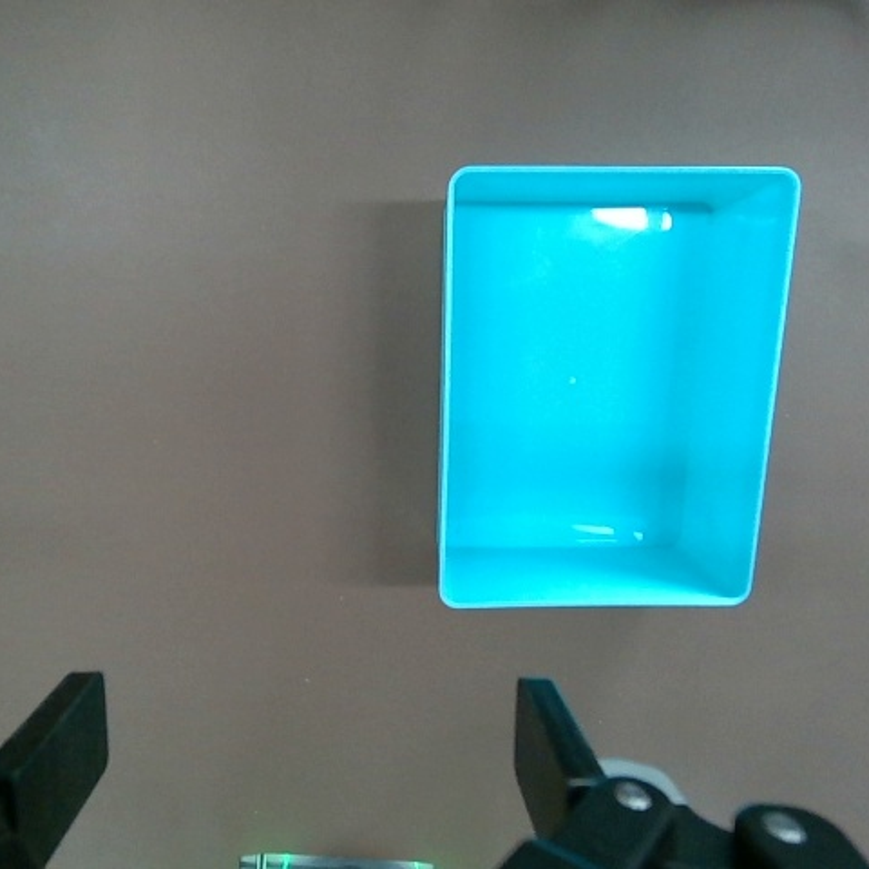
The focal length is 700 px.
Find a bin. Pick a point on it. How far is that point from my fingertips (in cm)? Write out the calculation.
Where the fingertips would meet: at (316, 692), depth ≈ 16.4 cm
Bin: at (611, 382), depth ≈ 60.3 cm
Forward = object depth − fingertip depth = 60.3 − 16.4 = 43.9 cm
Right of the fingertips ≈ 22.5 cm
Down from the fingertips ≈ -10.7 cm
Total distance = √(forward² + right² + down²) = √(43.9² + 22.5² + (-10.7)²) = 50.5 cm
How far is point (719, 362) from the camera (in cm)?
56.7
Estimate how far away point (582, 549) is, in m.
0.626
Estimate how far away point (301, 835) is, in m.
0.699
